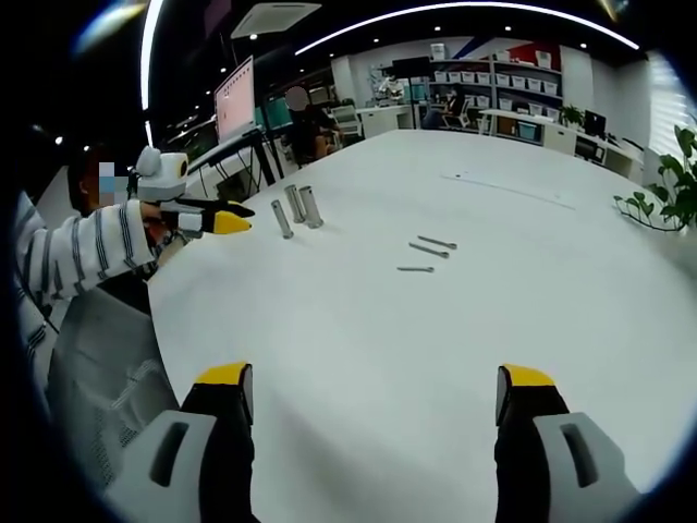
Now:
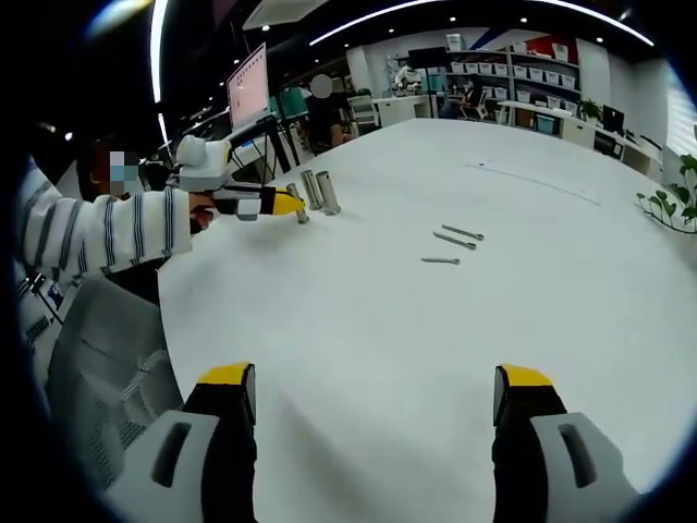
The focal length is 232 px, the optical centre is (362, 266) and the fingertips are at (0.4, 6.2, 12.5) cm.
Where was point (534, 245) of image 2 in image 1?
[508, 252]
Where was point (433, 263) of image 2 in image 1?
[409, 272]
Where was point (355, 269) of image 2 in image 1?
[336, 279]
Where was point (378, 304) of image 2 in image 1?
[358, 311]
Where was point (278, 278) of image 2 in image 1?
[264, 289]
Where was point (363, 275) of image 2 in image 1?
[344, 284]
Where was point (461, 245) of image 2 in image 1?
[434, 254]
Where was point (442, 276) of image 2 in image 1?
[420, 284]
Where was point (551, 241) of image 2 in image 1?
[526, 247]
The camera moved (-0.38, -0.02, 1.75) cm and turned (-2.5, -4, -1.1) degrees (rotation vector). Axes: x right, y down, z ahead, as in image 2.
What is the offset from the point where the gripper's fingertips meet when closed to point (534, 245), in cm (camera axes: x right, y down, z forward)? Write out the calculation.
Same point in image 1: (508, 252)
Lens distortion: too large to triangulate
Depth by eye ~ 21.0 cm
Right of the camera ~ 19.5 cm
Down from the camera ~ -2.4 cm
Offset = (right, down, depth) - fingertips = (19.5, -2.4, 21.0) - (0.4, 6.2, 12.5) = (19.1, -8.6, 8.5) cm
Would the fingertips close on that exact spot? no
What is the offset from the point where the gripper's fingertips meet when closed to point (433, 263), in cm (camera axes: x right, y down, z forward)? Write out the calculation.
Same point in image 1: (409, 272)
Lens distortion: small
With the camera's turn undone = (409, 272) rotated by (2.5, 4, 1.1) degrees = (426, 263)
Parallax in x = 426 - 433 = -7 px, too small to triangulate
Depth by eye ~ 22.6 cm
Right of the camera ~ 7.1 cm
Down from the camera ~ -0.3 cm
Offset = (right, down, depth) - fingertips = (7.1, -0.3, 22.6) - (0.4, 6.2, 12.5) = (6.7, -6.5, 10.1) cm
Would the fingertips close on that exact spot? no
